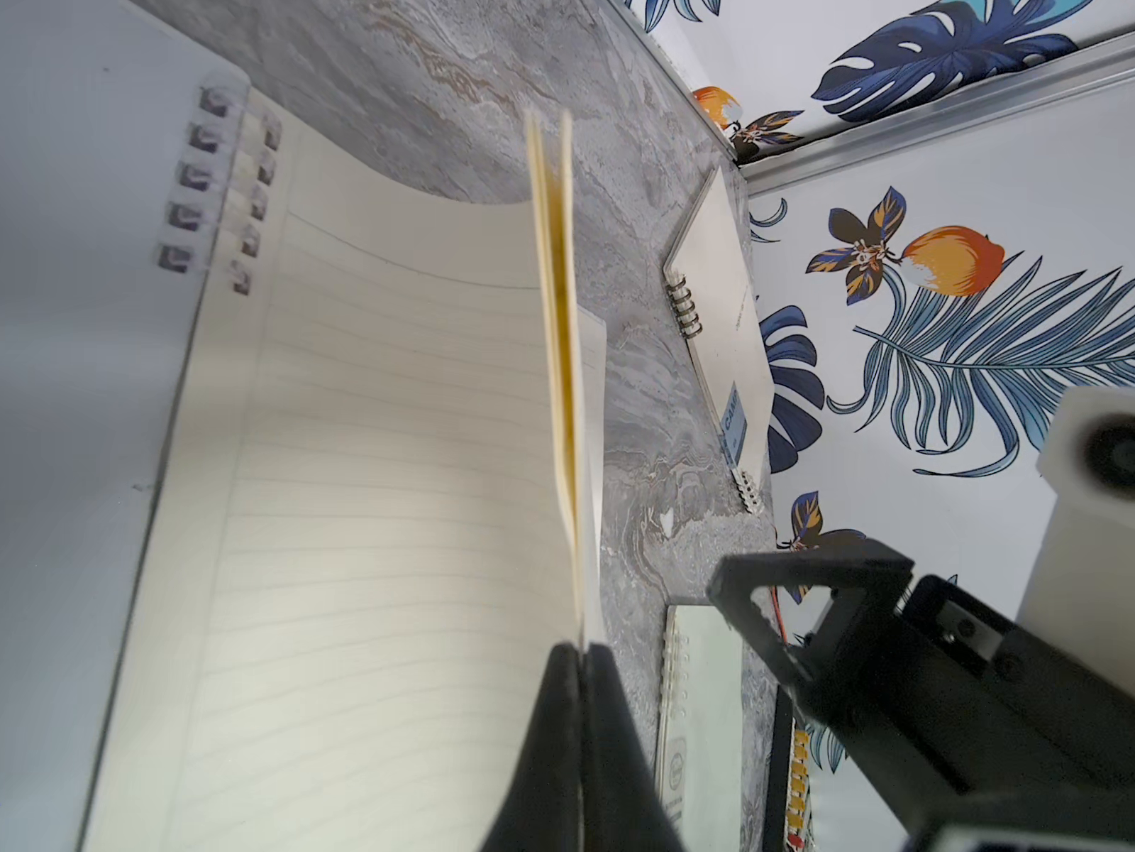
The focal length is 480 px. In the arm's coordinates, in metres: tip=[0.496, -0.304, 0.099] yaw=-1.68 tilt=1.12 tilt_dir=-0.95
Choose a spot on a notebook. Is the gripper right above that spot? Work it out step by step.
Notebook: pixel (711, 294)
Spot straight below the gripper: (349, 616)
Gap right in the image: about 0.294 m
Gap up in the image: about 0.188 m
Image right, in the arm's axes = (cos(yaw), sin(yaw)) = (cos(-1.68), sin(-1.68)) = (-0.109, -0.994)
Image up, in the arm's axes = (-sin(yaw), cos(yaw)) = (0.994, -0.109)
Move = gap right * image right + gap up * image up = 0.294 * (-0.109, -0.994) + 0.188 * (0.994, -0.109) = (0.155, -0.313) m
Goal = tip + move = (0.496, -0.304) + (0.155, -0.313) = (0.651, -0.617) m
Distance to move = sqrt(0.155^2 + (-0.313)^2) = 0.349 m
Lined up (within 0.02 m)? 0.349 >= 0.02, so no
